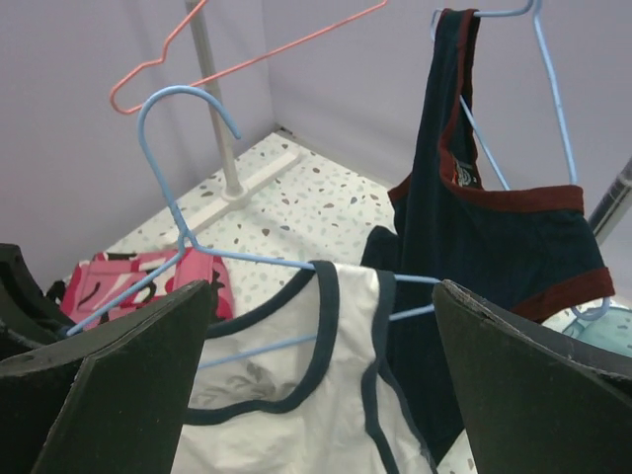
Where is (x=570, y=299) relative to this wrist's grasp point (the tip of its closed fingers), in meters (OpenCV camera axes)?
(0.163, 0.019, 0.103)

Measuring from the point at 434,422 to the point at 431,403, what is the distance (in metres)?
0.022

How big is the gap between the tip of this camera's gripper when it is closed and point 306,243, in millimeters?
586

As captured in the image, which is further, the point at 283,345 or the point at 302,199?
the point at 302,199

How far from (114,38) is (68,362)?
2.276ft

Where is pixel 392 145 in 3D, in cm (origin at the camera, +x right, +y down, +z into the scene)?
(14.2, -20.1, 80.1)

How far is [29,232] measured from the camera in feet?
2.096

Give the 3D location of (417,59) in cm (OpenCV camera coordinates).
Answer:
(15.8, -31.0, 65.3)

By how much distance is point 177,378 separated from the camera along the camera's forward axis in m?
0.116

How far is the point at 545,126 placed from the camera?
0.584 m

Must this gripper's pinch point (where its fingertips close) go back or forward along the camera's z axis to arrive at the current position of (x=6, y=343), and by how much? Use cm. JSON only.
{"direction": "forward", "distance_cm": 9.2}

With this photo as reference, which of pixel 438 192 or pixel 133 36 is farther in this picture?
pixel 133 36

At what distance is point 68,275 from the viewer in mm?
734

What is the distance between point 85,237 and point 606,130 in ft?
2.883

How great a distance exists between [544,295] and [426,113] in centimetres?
27.0

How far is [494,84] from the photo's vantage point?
1.960 ft

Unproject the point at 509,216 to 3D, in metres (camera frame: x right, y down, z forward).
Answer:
(0.145, -0.021, 0.303)

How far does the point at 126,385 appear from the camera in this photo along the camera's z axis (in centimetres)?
8.7

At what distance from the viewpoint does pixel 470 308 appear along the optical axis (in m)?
0.113

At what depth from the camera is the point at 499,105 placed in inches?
24.04

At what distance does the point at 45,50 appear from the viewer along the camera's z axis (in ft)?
1.772

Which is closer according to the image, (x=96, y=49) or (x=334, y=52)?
(x=96, y=49)

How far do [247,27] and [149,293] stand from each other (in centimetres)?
56.8

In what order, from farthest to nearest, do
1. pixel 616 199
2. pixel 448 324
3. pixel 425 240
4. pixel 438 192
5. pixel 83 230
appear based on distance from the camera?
pixel 83 230, pixel 425 240, pixel 438 192, pixel 616 199, pixel 448 324

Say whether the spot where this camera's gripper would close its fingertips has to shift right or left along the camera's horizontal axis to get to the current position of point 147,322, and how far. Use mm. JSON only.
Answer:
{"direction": "left", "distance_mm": 44}

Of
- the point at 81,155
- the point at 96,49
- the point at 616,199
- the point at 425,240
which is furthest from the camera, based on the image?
the point at 81,155

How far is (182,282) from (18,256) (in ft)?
1.248
